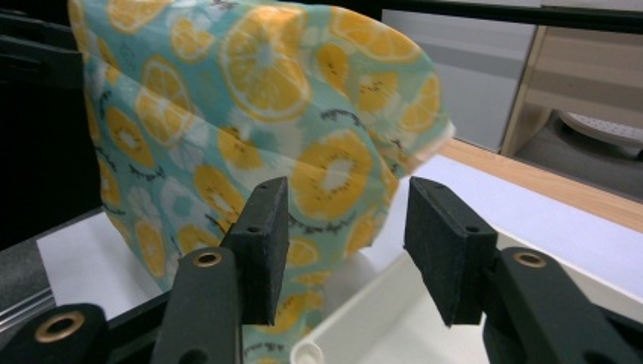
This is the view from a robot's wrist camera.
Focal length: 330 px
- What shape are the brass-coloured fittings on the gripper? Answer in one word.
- Round
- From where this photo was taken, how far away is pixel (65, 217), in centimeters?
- 121.6 cm.
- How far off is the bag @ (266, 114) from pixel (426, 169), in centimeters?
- 35.9 cm.
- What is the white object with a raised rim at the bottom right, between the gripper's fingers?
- An open white tray or box
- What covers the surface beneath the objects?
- White sheets, like paper
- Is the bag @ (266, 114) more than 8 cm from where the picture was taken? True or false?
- True.
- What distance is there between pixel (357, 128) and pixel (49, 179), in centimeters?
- 134.8 cm.
